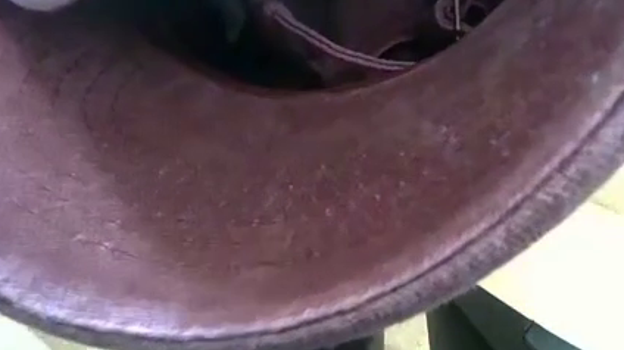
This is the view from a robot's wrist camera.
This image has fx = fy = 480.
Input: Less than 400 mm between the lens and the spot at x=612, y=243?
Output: Yes
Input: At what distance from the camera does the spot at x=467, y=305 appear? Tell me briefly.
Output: 77 mm.
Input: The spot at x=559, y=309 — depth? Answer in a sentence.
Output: I'd say 155 mm.
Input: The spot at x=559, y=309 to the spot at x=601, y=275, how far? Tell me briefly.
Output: Straight line: 19 mm.
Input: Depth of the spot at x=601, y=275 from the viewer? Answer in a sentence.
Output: The camera is 153 mm from the spot at x=601, y=275.
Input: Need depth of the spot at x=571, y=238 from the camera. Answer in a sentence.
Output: I'd estimate 159 mm.
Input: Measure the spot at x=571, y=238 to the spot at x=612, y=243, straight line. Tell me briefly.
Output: Roughly 14 mm in a straight line.
